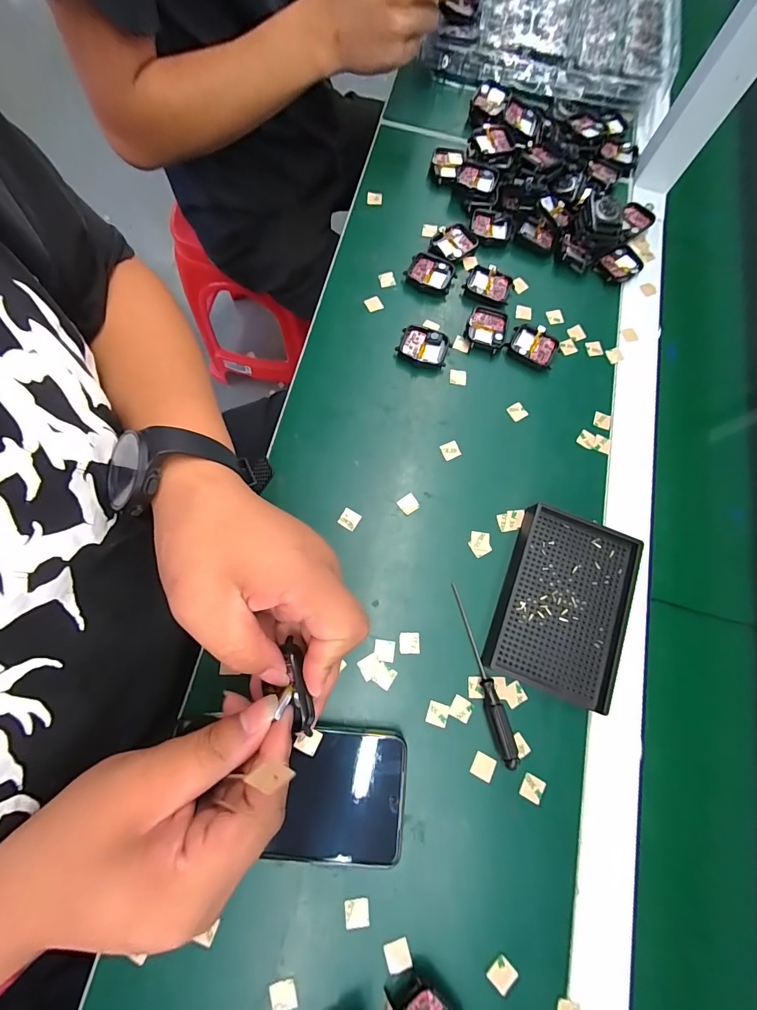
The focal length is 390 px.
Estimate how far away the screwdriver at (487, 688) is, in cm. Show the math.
Edge pixels: (451, 584), (514, 770)
Physical span across the line of sight ~ 14.9 cm
Span in pixels = sqrt((514 - 451)**2 + (770 - 584)**2) = 196 px
Depth = focal length * physical span / span in pixels = 390 * 14.9 / 196 = 29.6 cm
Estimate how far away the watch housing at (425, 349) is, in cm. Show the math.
Edge pixels: (400, 340), (446, 353)
Physical span across the line of sight ~ 4.6 cm
Span in pixels = sqrt((446 - 400)**2 + (353 - 340)**2) = 48 px
Depth = focal length * physical span / span in pixels = 390 * 4.6 / 48 = 37.4 cm
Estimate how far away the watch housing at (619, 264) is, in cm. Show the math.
Edge pixels: (603, 277), (636, 253)
Physical span across the line of sight ~ 4.4 cm
Span in pixels = sqrt((636 - 603)**2 + (277 - 253)**2) = 41 px
Depth = focal length * physical span / span in pixels = 390 * 4.4 / 41 = 41.9 cm
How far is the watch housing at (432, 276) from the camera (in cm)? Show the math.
Edge pixels: (408, 266), (451, 283)
Physical span across the line of sight ~ 4.7 cm
Span in pixels = sqrt((451 - 408)**2 + (283 - 266)**2) = 46 px
Depth = focal length * physical span / span in pixels = 390 * 4.7 / 46 = 39.8 cm
